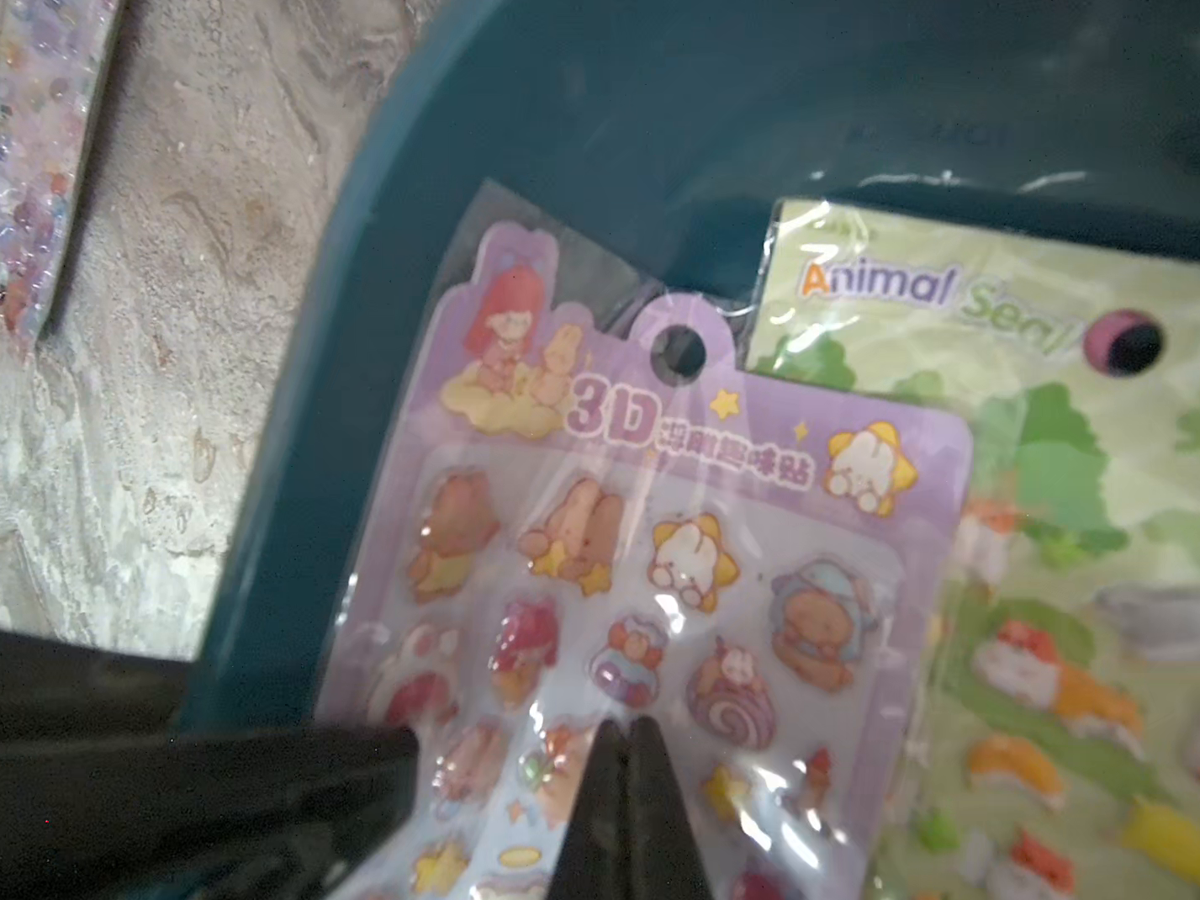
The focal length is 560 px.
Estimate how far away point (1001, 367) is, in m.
0.08
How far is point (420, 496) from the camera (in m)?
0.09
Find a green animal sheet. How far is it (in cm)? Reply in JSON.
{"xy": [1167, 588], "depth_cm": 7.4}
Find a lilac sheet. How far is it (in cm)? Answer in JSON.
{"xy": [687, 526], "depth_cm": 10.3}
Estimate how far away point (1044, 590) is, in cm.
8.1
